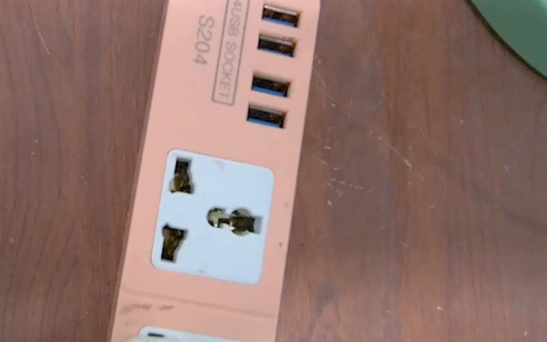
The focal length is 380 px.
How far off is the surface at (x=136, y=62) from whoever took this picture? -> ~14.2 centimeters.
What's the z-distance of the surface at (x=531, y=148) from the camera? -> ~20.6 centimeters.
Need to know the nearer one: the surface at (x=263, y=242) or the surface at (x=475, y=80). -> The surface at (x=263, y=242).
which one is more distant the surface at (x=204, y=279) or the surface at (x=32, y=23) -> The surface at (x=32, y=23).
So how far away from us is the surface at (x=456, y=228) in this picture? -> ~18.7 centimeters.
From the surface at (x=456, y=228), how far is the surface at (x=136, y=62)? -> ~14.8 centimeters.
